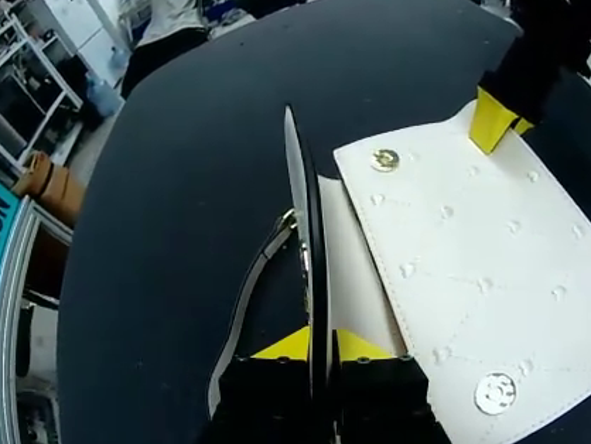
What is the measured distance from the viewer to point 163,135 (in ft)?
1.23

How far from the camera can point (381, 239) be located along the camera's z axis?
0.15 m

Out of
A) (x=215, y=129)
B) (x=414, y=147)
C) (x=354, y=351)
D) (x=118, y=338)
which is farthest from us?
(x=215, y=129)

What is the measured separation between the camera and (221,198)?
0.877ft

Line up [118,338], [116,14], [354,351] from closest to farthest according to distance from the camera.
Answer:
[354,351] < [118,338] < [116,14]

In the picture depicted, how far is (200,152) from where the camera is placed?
1.041 feet

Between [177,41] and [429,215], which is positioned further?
[177,41]

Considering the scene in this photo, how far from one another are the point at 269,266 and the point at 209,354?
0.258ft

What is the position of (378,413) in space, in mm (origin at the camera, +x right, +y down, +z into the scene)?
(21, 53, 68)

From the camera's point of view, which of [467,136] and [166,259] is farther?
[166,259]

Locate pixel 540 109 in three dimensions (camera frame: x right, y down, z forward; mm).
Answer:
(151, -72, 131)

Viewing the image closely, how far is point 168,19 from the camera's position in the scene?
3.667ft

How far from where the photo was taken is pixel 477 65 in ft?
0.84

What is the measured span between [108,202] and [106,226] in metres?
0.04

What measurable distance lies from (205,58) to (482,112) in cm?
49.7

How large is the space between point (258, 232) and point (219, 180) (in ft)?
0.27

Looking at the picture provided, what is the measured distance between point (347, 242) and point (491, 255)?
0.263ft

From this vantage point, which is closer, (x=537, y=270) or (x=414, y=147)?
(x=537, y=270)

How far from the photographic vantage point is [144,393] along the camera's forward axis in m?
0.19

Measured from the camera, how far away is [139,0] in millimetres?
3025

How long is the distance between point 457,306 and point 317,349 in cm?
7.4

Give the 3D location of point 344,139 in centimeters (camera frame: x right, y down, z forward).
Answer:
(4.2, -7.3, 25.4)

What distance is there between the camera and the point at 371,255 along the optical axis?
14.9 cm
